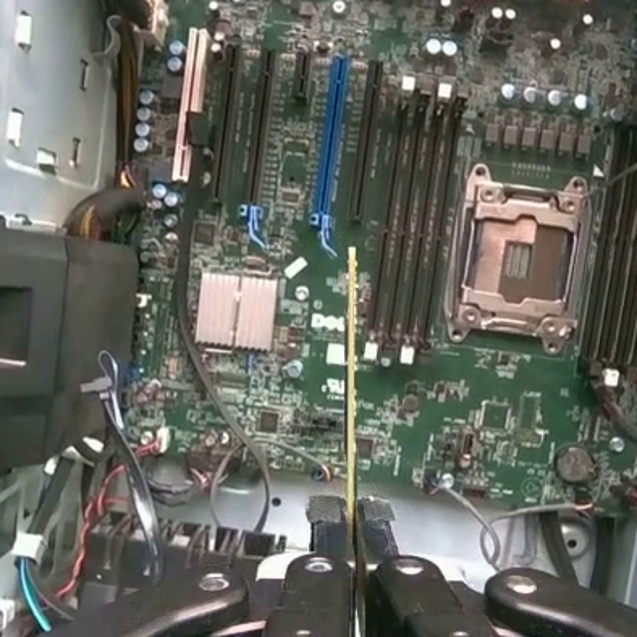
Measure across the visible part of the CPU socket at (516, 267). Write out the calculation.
True size ≈ 8.4 cm
Edges: (507, 332), (528, 187)
Apparent size = √((528 - 507)² + (332 - 187)²) = 147 px
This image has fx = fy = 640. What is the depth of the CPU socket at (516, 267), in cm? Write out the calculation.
Depth = focal length × true size / apparent size = 640 × 8.4 / 147 = 36.6 cm
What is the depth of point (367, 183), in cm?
36.7
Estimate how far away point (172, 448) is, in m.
0.387
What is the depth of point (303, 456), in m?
0.382
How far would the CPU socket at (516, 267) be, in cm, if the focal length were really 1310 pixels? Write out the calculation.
Depth = focal length × true size / apparent size = 1310 × 8.4 / 147 = 74.9 cm
